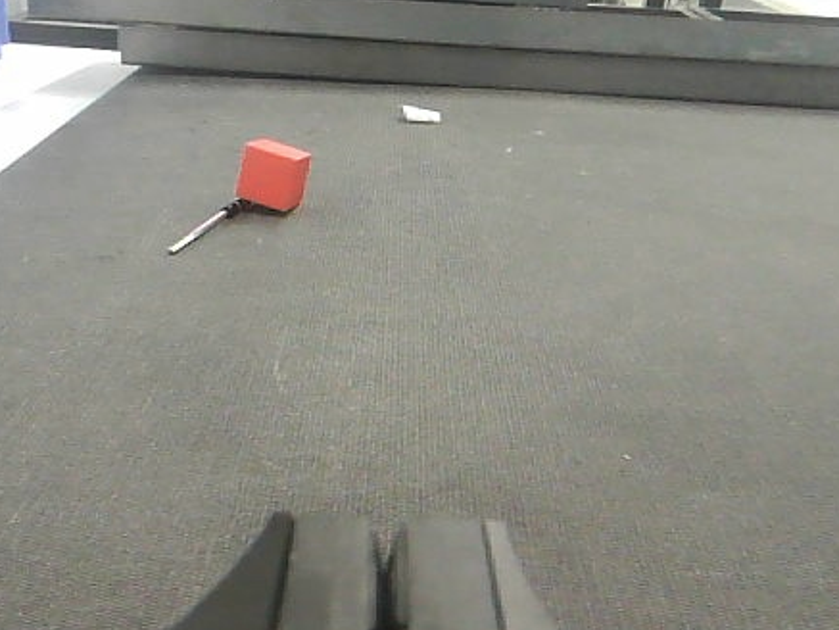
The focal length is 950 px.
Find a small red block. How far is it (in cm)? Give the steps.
Location: (275, 169)
Edges: (266, 205), (280, 143)
Span in the image = √((280 − 266)² + (205 − 143)²) = 64 px
Actual span ≈ 4.0 cm
Depth = focal length × actual span / span in the image = 950 × 4.0 / 64 = 59.4 cm
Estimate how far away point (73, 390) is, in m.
0.402
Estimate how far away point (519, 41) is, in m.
0.983
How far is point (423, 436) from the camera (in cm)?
38.1
